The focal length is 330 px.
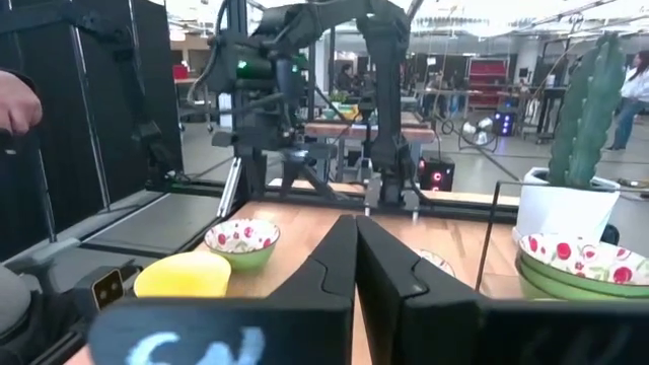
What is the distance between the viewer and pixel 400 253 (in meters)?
0.075

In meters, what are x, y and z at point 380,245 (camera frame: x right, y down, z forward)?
(0.014, 0.016, 0.080)

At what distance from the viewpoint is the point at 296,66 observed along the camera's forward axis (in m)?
0.468

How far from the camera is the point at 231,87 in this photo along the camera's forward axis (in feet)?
1.372

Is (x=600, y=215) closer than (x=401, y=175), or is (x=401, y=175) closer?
(x=600, y=215)

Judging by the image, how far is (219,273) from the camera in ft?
1.547

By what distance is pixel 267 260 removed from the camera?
21.55 inches

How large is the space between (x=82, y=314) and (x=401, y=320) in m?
0.486

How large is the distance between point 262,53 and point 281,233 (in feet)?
1.159

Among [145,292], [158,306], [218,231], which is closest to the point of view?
[158,306]

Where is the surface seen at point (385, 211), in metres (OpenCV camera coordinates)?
(0.145, 0.073, 0.753)

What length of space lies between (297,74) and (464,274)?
0.407 m

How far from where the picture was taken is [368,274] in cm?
8.2

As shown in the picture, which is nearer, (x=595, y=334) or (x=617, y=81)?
(x=595, y=334)

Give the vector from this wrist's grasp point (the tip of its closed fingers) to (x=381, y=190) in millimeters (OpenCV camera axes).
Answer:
(124, 6, 641)

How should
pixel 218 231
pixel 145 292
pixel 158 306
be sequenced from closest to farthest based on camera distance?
pixel 158 306 → pixel 145 292 → pixel 218 231

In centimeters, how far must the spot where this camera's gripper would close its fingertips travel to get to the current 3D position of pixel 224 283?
38.0

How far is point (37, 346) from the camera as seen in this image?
0.397 meters

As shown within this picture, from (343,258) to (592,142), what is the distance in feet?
1.878

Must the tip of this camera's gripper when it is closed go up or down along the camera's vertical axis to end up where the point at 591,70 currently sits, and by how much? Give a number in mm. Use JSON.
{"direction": "up", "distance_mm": 174}

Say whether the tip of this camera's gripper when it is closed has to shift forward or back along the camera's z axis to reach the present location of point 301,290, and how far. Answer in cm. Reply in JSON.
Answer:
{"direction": "back", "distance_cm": 5.1}

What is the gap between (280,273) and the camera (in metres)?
0.522

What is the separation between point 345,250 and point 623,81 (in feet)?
1.916

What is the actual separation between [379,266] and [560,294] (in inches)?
13.37

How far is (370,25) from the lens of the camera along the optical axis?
59.8cm

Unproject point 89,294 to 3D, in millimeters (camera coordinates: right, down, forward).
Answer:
(-285, 141, 396)

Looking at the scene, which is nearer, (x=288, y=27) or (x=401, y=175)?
(x=288, y=27)
